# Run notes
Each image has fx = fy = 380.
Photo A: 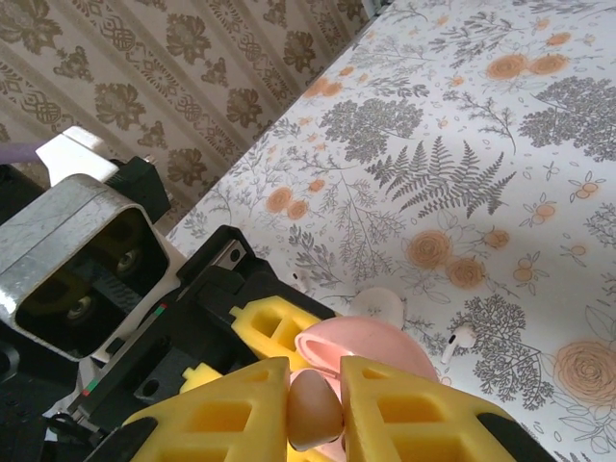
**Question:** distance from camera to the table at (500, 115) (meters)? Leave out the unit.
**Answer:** 0.384

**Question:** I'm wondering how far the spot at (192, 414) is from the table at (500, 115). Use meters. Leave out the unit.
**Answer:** 0.413

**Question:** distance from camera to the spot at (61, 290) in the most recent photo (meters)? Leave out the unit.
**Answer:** 0.095

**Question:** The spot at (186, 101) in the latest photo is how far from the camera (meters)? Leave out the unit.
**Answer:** 0.591

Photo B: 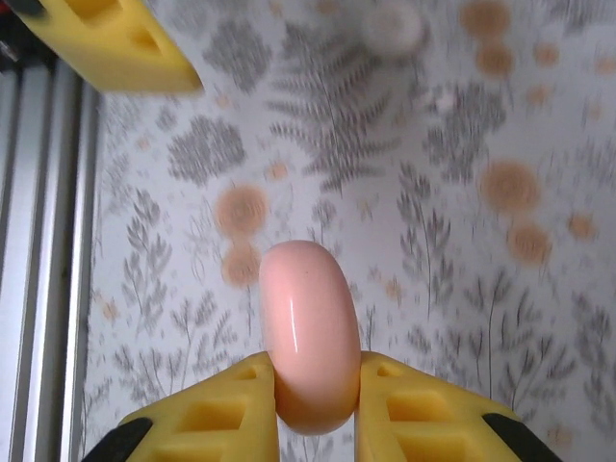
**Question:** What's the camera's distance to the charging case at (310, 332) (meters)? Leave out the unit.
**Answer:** 0.080

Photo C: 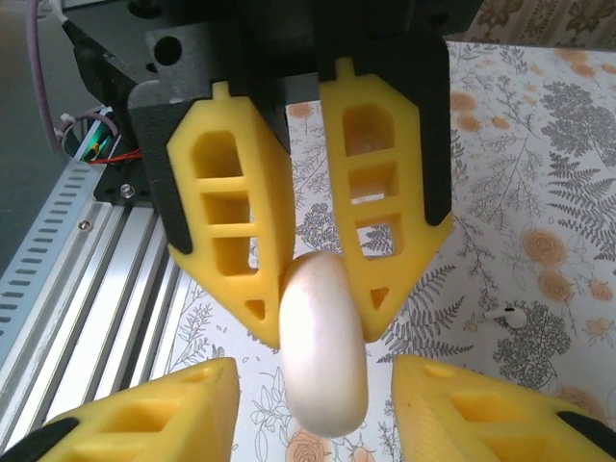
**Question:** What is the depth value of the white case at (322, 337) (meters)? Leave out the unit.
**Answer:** 0.081

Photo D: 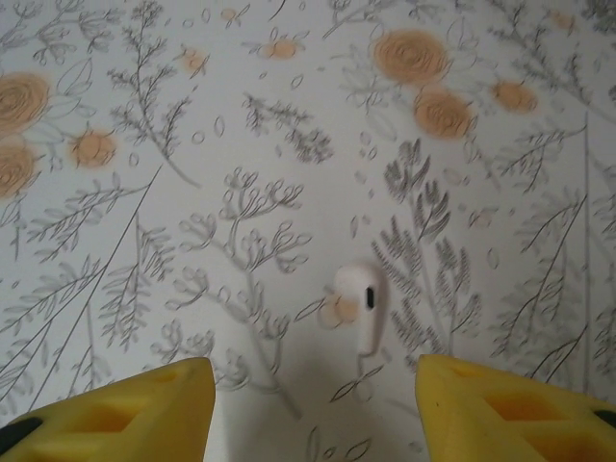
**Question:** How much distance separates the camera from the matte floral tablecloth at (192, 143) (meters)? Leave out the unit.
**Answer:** 0.173

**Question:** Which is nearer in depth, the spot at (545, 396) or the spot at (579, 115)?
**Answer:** spot at (545, 396)

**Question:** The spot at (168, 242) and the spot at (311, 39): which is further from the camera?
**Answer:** spot at (311, 39)

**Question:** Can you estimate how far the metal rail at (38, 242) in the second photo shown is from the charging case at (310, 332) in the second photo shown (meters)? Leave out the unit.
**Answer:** 0.299

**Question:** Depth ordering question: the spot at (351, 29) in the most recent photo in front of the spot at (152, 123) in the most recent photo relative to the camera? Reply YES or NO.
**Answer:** NO.

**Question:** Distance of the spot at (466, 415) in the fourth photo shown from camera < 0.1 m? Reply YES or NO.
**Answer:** YES.

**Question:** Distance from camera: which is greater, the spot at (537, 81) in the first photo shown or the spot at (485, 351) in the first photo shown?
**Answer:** spot at (537, 81) in the first photo shown

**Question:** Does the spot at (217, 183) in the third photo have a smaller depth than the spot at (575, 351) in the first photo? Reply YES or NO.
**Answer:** YES.

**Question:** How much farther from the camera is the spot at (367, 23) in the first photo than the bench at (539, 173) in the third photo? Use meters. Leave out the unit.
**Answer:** 0.302

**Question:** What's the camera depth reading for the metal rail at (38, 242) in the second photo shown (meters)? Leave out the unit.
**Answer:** 0.291

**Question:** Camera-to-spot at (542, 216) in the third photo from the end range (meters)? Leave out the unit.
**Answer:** 0.259

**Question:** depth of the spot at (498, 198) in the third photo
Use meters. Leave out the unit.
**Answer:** 0.384

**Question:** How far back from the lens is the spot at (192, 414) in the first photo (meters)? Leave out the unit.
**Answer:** 0.066

